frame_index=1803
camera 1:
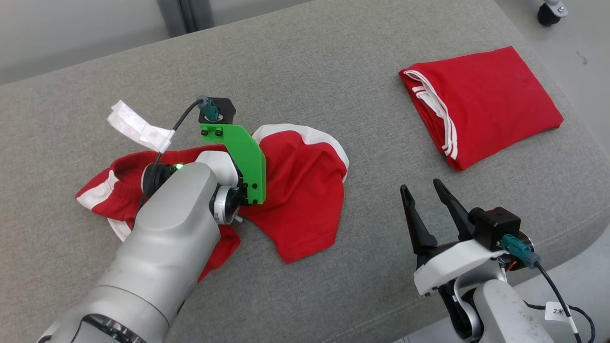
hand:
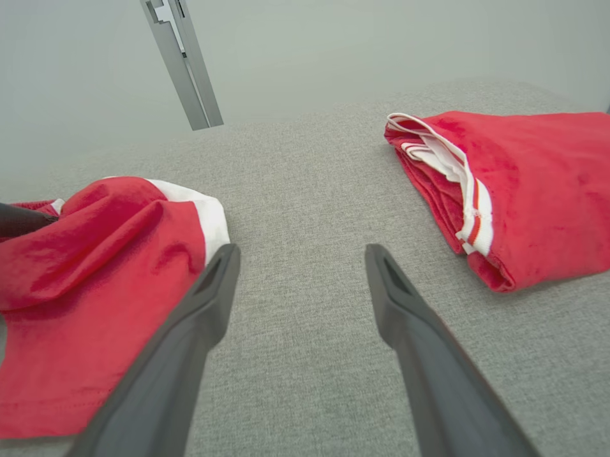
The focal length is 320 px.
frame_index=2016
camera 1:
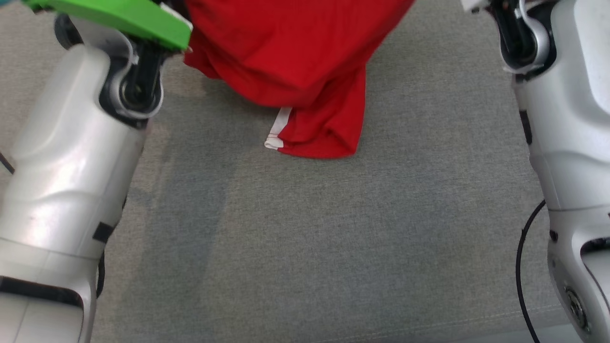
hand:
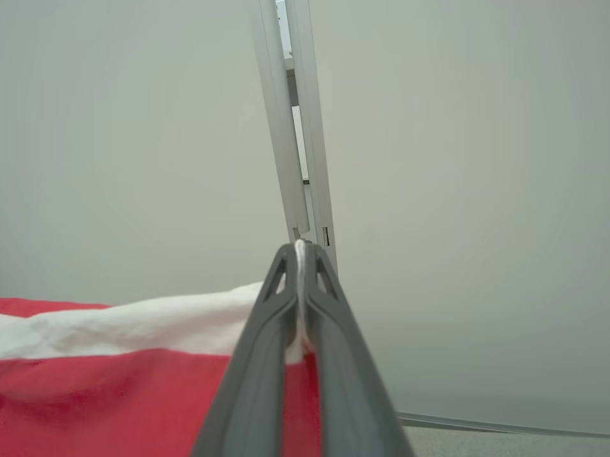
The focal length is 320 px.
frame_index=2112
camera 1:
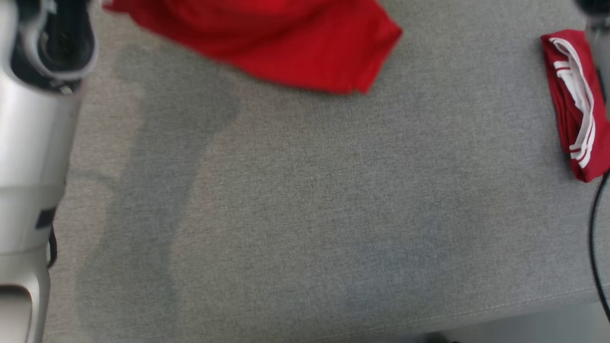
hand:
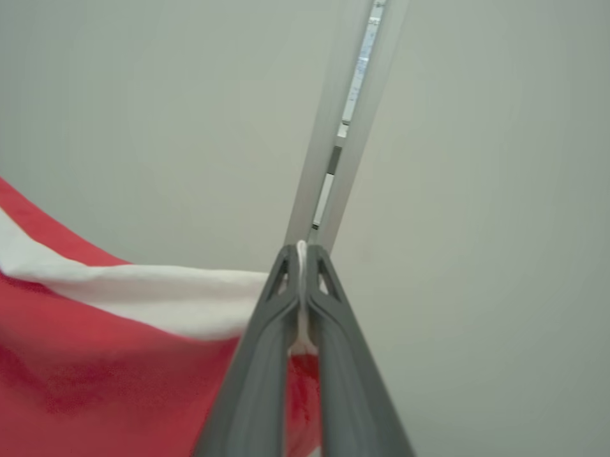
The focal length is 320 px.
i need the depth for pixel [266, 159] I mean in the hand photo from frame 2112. ~20.3 inches.
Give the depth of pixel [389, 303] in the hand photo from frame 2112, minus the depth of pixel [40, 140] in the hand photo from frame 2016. -3.8 inches.
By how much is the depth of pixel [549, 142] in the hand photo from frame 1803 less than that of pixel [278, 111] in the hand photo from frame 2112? 10.6 inches.
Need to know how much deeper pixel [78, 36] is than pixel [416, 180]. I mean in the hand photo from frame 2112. ~4.6 inches.
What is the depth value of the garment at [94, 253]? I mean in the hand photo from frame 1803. ~7.3 inches.
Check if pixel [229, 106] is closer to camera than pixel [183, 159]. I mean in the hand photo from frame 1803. No.
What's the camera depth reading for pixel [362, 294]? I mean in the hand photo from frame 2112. ~20.0 inches.
